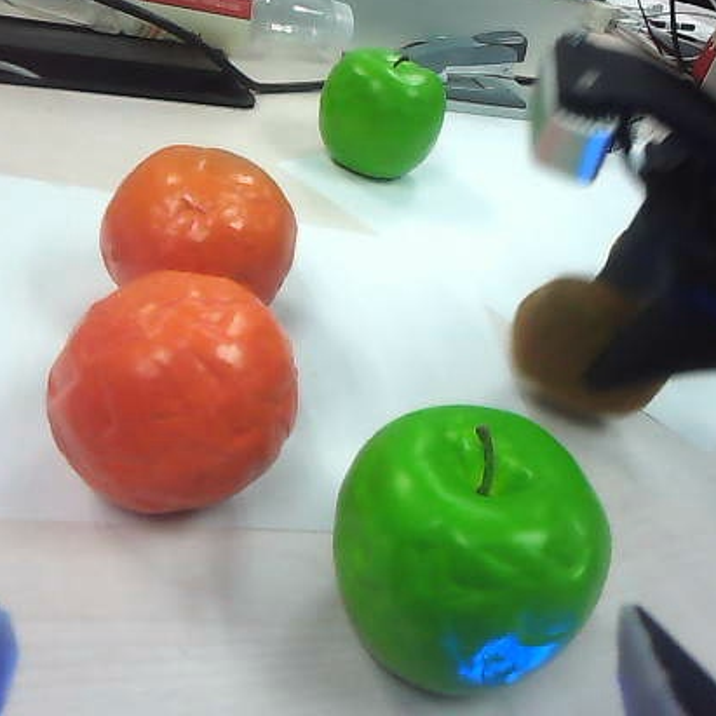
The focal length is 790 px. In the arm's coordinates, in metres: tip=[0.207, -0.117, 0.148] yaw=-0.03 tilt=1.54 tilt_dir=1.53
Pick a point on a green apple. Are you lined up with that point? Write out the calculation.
Green apple: pixel (471, 551)
Going straight down, the gripper lands: below the picture
Error right in the picture ≈ 0.047 m
Error up in the picture ≈ 0.079 m
Picture right, in the arm's axes = (cos(yaw), sin(yaw)) = (cos(-0.03), sin(-0.03)) = (1.000, -0.030)
Picture up, in the arm's axes = (-sin(yaw), cos(yaw)) = (0.030, 1.000)
Move = error right × picture right + error up × picture up = 0.047 × (1.000, -0.030) + 0.079 × (0.030, 1.000) = (0.049, 0.078) m
Target = tip + move = (0.207, -0.117) + (0.049, 0.078) = (0.256, -0.039) m
Length of the move = √(0.049² + 0.078²) = 0.092 m
Lined up (within 0.02 m)? 0.092 ≥ 0.02, so no
